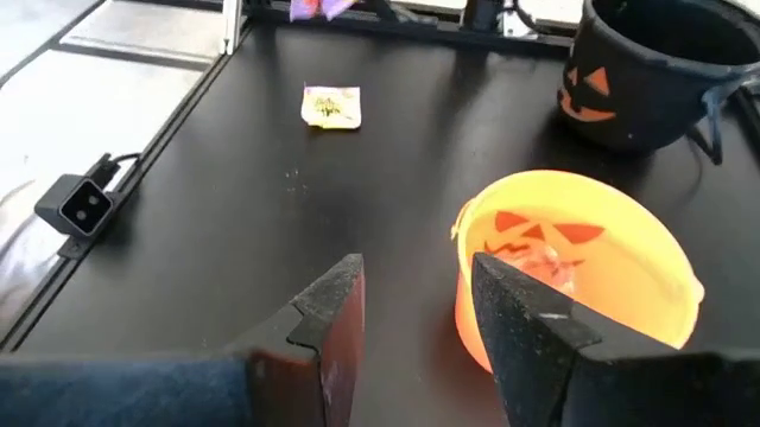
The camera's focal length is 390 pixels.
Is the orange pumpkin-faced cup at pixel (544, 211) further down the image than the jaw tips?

No.

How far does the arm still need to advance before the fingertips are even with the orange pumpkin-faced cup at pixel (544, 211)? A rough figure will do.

8 inches along the approach axis.

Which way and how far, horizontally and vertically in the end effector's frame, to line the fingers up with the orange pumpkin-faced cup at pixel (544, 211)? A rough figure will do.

To center the orange pumpkin-faced cup at pixel (544, 211) on the tool axis, the gripper moves 5 inches right and 2 inches down.

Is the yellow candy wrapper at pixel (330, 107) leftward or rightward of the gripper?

It's left for the yellow candy wrapper at pixel (330, 107).

